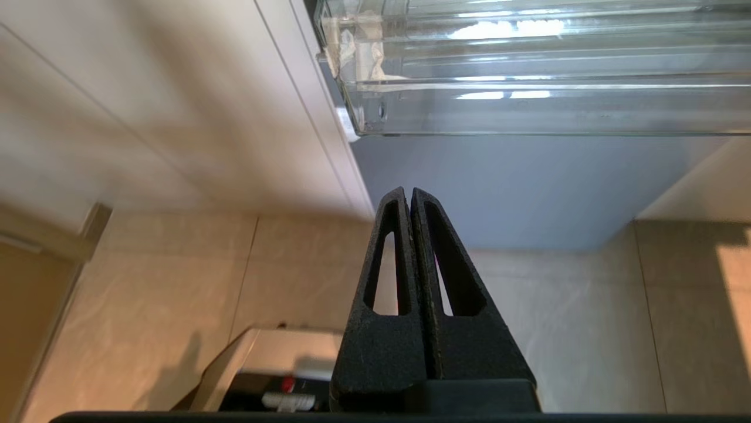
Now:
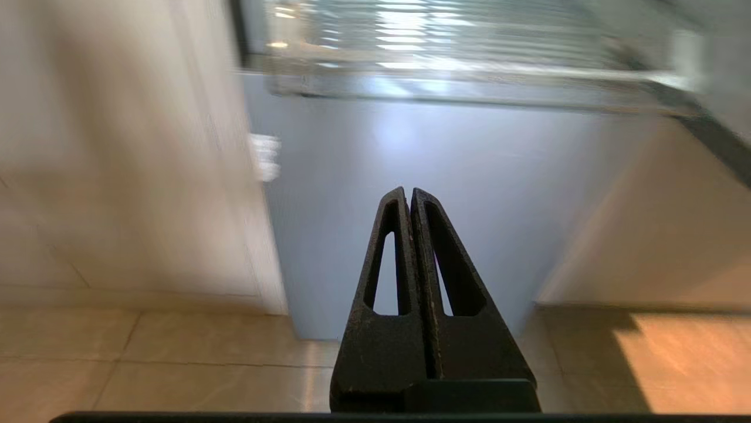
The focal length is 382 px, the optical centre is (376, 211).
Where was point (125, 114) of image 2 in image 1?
[217, 81]
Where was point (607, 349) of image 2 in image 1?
[703, 261]
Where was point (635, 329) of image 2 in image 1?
[742, 243]
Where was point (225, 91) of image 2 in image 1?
[303, 55]
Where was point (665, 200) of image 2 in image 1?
out of view
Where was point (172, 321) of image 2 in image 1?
[283, 226]
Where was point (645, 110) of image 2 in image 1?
out of view
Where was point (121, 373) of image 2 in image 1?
[253, 267]
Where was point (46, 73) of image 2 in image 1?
[147, 54]
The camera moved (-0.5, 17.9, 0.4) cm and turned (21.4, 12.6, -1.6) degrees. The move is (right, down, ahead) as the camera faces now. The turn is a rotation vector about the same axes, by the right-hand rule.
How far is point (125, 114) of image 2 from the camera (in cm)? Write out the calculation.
Same point in image 1: (217, 81)
Lens distortion: small
Corrected for the turn = (217, 81) rotated by (-21.4, -12.6, 1.6) degrees = (122, 217)
Shift in y = 217 - 114 = 103 px
Pixels from centre = 217 - 211 = 6 px
Depth = (focal length × move down - pixels from centre × move ahead) / shift = (382 × 17.9 - 6 × 0.4) / 103 = (6837.8 - 2.4) / 103 = 6835.4 / 103 = 66.4 cm
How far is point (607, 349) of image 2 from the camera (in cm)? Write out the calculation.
Same point in image 1: (703, 261)
Lens distortion: small
Corrected for the turn = (703, 261) rotated by (-21.4, -12.6, 1.6) degrees = (604, 409)
Shift in y = 409 - 349 = 60 px
Pixels from centre = 409 - 211 = 198 px
Depth = (focal length × move down - pixels from centre × move ahead) / shift = (382 × 17.9 - 198 × 0.4) / 60 = (6837.8 - 79.2) / 60 = 6758.6 / 60 = 112.6 cm
